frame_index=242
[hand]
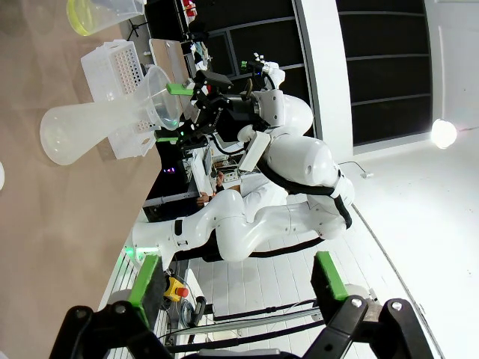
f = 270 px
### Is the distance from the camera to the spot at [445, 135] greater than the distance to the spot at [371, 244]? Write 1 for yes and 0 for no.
0

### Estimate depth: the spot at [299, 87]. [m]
Roughly 4.78 m

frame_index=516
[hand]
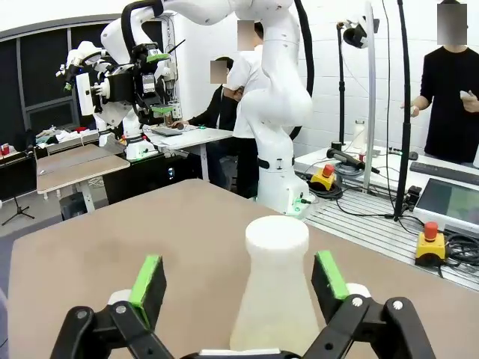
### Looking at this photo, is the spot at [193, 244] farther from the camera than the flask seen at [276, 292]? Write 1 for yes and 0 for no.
1

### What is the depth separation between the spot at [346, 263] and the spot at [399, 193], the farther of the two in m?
Roughly 0.26 m

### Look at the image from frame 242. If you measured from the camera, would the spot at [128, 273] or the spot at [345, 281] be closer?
The spot at [128, 273]

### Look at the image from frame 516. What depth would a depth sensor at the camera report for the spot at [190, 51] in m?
Roughly 4.25 m

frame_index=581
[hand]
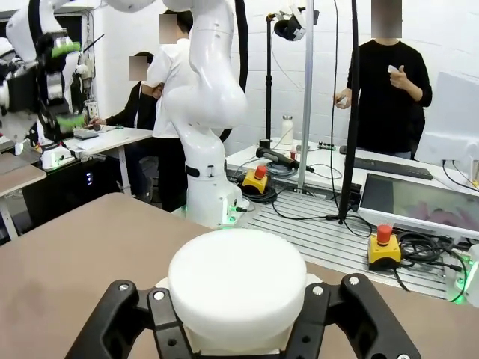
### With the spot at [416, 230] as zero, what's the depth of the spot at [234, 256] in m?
Roughly -0.57 m

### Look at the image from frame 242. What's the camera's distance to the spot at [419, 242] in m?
Roughly 2.87 m

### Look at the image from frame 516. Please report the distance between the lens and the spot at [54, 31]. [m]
Roughly 3.16 m

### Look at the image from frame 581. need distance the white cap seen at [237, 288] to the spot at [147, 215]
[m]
Roughly 0.54 m

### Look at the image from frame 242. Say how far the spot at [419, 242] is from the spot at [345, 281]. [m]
Roughly 1.17 m

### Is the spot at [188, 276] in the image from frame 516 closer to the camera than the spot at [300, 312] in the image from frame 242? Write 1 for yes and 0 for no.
1

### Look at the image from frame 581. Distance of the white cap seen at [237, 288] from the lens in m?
Roughly 0.08 m

